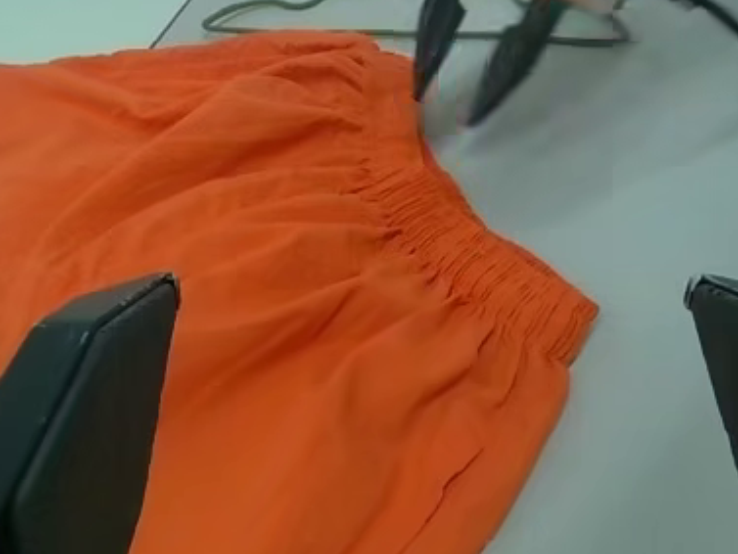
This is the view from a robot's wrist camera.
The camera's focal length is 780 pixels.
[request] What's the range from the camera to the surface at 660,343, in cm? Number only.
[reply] 28.9
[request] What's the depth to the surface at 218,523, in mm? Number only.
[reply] 249
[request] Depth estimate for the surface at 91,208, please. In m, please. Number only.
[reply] 0.371
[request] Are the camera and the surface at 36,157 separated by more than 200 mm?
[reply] yes
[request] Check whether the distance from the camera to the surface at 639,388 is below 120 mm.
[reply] no
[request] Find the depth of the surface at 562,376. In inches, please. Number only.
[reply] 10.7
